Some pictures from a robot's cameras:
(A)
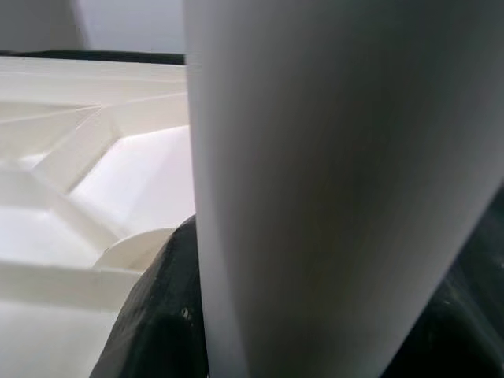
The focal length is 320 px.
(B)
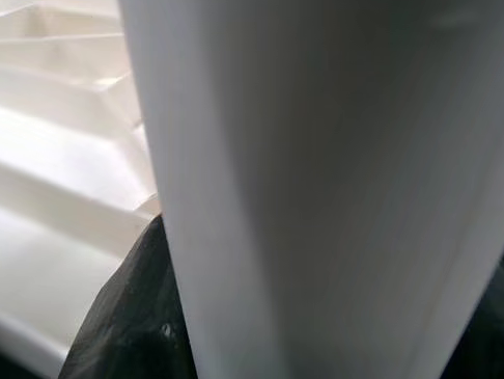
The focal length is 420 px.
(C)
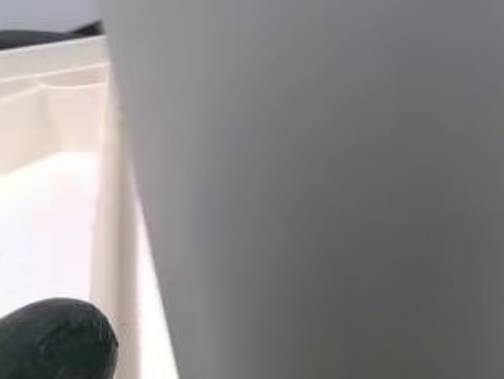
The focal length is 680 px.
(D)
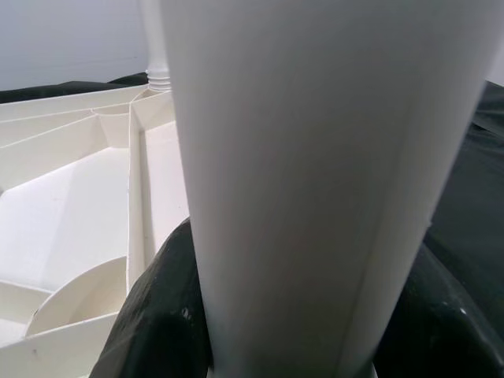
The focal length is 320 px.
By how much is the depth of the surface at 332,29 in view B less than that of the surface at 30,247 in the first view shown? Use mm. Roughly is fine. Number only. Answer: 132
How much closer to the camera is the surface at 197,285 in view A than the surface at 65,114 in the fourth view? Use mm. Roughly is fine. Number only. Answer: 260
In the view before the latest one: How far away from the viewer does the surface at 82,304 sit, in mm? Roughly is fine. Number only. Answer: 92
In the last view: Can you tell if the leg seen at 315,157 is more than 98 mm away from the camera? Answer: no
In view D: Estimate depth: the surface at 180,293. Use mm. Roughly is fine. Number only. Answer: 58
